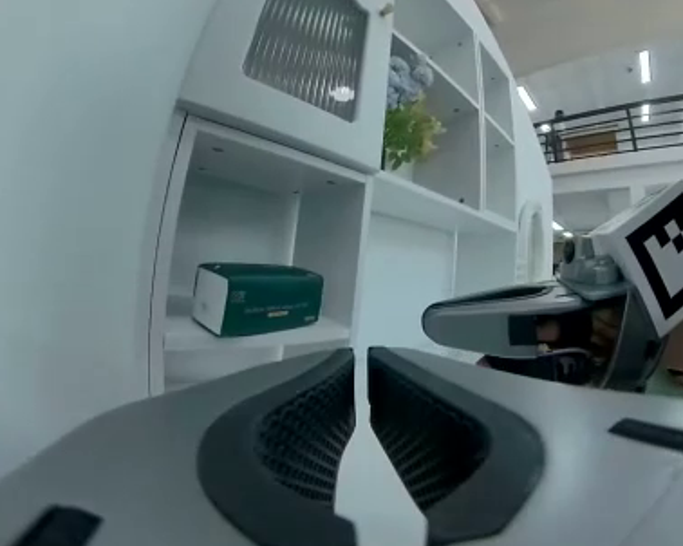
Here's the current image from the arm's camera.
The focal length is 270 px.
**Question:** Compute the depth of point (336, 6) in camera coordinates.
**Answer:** 32.3 cm

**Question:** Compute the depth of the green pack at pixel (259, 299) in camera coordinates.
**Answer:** 32.9 cm

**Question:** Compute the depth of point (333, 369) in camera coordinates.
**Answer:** 9.5 cm

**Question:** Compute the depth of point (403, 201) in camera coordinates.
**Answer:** 57.6 cm

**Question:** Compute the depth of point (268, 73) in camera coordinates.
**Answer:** 28.6 cm

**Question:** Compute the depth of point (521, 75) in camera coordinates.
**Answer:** 315.0 cm

